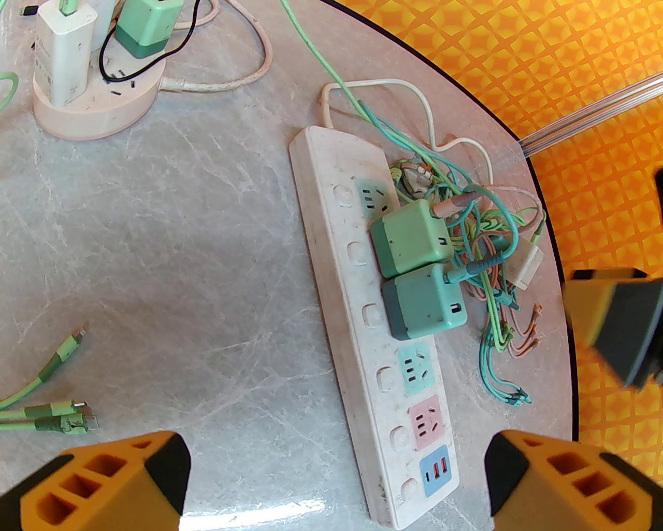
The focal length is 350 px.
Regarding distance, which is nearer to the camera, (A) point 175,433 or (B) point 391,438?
(A) point 175,433

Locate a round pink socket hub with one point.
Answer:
(94, 111)

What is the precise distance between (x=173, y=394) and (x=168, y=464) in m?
0.099

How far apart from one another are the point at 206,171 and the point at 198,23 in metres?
0.169

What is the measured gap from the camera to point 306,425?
20.6 cm

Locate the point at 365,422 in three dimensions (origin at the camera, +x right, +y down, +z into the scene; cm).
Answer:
(2.4, 9.2, 20.5)

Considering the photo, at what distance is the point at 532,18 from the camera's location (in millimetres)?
384

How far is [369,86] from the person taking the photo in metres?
0.353

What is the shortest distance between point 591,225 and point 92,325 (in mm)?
844

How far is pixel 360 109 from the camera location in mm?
310

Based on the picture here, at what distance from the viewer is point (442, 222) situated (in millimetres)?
214

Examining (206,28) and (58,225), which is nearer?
(58,225)

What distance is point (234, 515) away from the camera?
160 mm

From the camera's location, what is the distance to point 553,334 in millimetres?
491

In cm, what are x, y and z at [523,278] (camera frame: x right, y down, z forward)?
(23.3, 0.2, 36.6)

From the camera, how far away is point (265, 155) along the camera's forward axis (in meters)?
0.242

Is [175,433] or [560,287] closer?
[175,433]

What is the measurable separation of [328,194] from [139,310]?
0.139 metres
